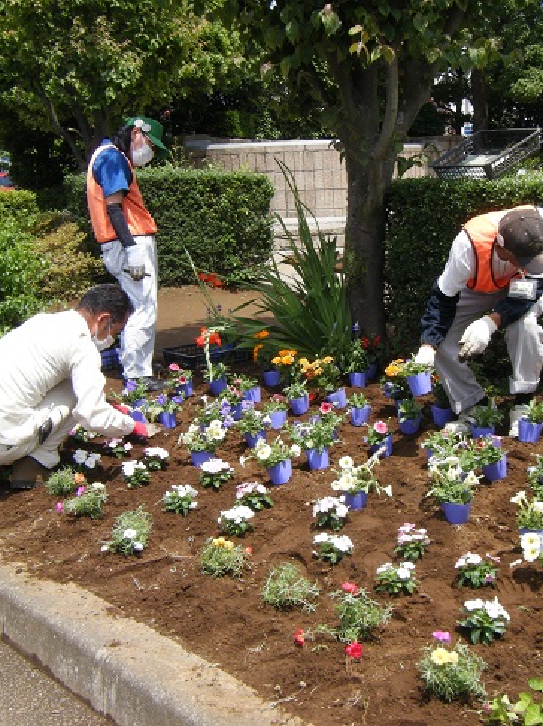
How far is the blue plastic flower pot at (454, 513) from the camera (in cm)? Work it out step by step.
Opposite edges: (441, 509), (470, 509)
Real span ≈ 12.0 cm
Apparent span = 470 − 441 = 29 px
Focal length ≈ 900 px
Depth = focal length × real span / apparent span = 900 × 12.0 / 29 = 372.4 cm
